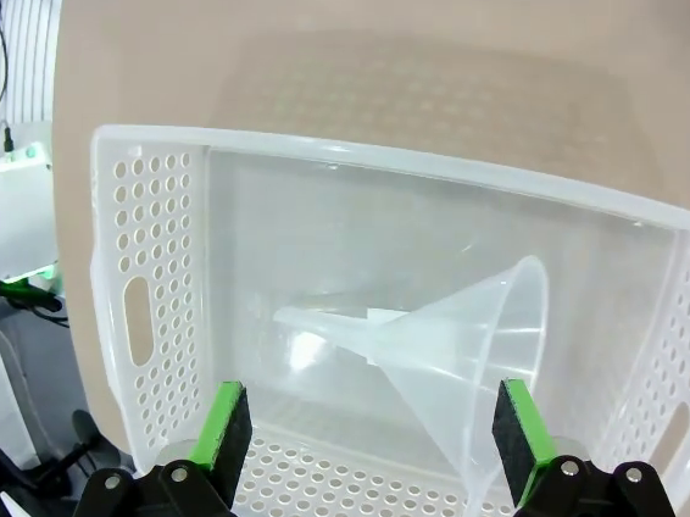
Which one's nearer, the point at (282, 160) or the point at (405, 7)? The point at (405, 7).
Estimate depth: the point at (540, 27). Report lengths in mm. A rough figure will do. 173 mm.
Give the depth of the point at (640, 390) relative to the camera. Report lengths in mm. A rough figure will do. 196 mm.
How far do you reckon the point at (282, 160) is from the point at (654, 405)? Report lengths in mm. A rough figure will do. 235 mm.
